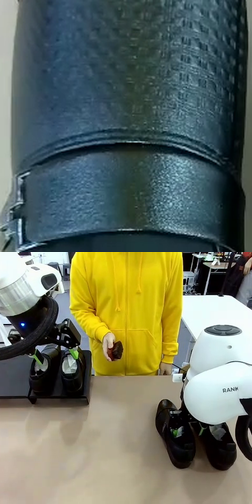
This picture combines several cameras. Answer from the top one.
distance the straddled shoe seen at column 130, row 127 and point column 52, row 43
~1.6 in
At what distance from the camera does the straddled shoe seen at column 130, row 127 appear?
Roughly 4.7 in.
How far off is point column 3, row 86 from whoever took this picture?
Approximately 7.9 in.
